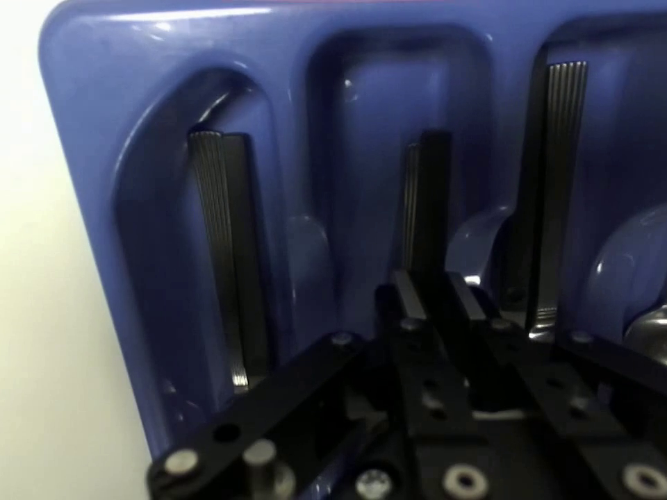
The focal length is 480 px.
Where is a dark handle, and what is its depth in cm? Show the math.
Pixel: (433, 202)
Endpoints: (422, 274), (429, 131)
Size in the image = √((429 − 422)² + (274 − 131)²) = 143 px
Real size ≈ 4.8 cm
Distance from the camera = focal length × real size / size in the image = 480 × 4.8 / 143 = 16.1 cm
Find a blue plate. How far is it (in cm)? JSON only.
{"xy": [108, 63], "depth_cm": 14.5}
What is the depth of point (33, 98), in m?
0.190
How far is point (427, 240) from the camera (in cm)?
16.1
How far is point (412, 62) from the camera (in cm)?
18.8
